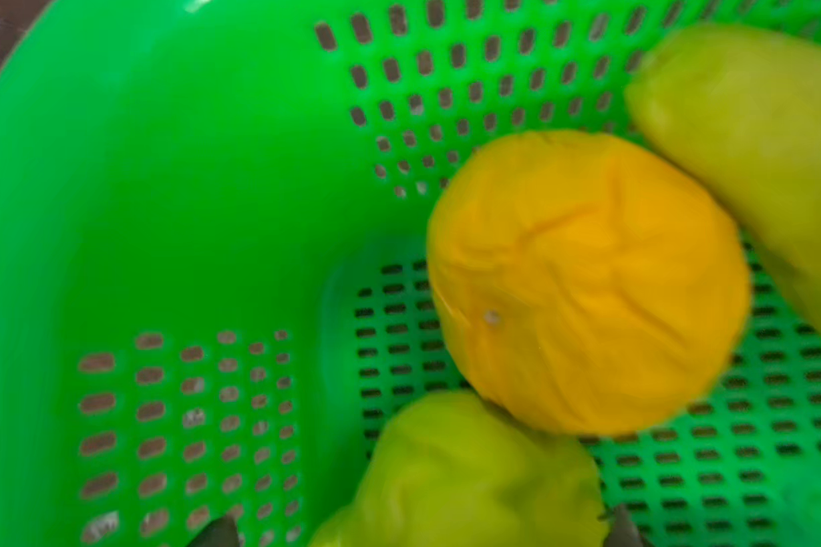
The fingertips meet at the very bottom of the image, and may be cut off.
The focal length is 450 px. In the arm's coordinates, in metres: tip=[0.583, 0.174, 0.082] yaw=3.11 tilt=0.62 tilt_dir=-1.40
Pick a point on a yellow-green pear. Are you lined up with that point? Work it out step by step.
Yellow-green pear: pixel (470, 539)
Where the gripper would land if lowered straight down: (417, 540)
Offset right in the image ≈ 0.012 m
Offset up in the image ≈ 0.004 m
Image right, in the arm's axes = (cos(yaw), sin(yaw)) = (cos(3.11), sin(3.11)) = (-1.000, 0.032)
Image up, in the arm's axes = (-sin(yaw), cos(yaw)) = (-0.032, -1.000)
Move = offset right × image right + offset up × image up = 0.012 × (-1.000, 0.032) + 0.004 × (-0.032, -1.000) = (-0.012, -0.004) m
Target = tip + move = (0.583, 0.174) + (-0.012, -0.004) = (0.571, 0.170) m
Length of the move = √((-0.012)² + (-0.004)²) = 0.013 m
Lined up (within 0.02 m)? 0.013 < 0.02, so yes
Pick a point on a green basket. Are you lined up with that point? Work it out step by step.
Green basket: pixel (121, 171)
Where the gripper would land if lowered straight down: (417, 540)
Offset right in the image ≈ -0.055 m
Offset up in the image ≈ 0.069 m
Image right, in the arm's axes = (cos(yaw), sin(yaw)) = (cos(3.11), sin(3.11)) = (-1.000, 0.032)
Image up, in the arm's axes = (-sin(yaw), cos(yaw)) = (-0.032, -1.000)
Move = offset right × image right + offset up × image up = -0.055 × (-1.000, 0.032) + 0.069 × (-0.032, -1.000) = (0.053, -0.071) m
Target = tip + move = (0.583, 0.174) + (0.053, -0.071) = (0.636, 0.103) m
Length of the move = √(0.053² + (-0.071)²) = 0.089 m
Lined up (within 0.02 m)? 0.089 ≥ 0.02, so no
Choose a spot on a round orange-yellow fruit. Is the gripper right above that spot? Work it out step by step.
Round orange-yellow fruit: pixel (586, 283)
Where the gripper would land if lowered straight down: (417, 540)
Offset right in the image ≈ 0.034 m
Offset up in the image ≈ 0.049 m
Image right, in the arm's axes = (cos(yaw), sin(yaw)) = (cos(3.11), sin(3.11)) = (-1.000, 0.032)
Image up, in the arm's axes = (-sin(yaw), cos(yaw)) = (-0.032, -1.000)
Move = offset right × image right + offset up × image up = 0.034 × (-1.000, 0.032) + 0.049 × (-0.032, -1.000) = (-0.036, -0.048) m
Target = tip + move = (0.583, 0.174) + (-0.036, -0.048) = (0.547, 0.126) m
Length of the move = √((-0.036)² + (-0.048)²) = 0.060 m
Lined up (within 0.02 m)? 0.060 ≥ 0.02, so no
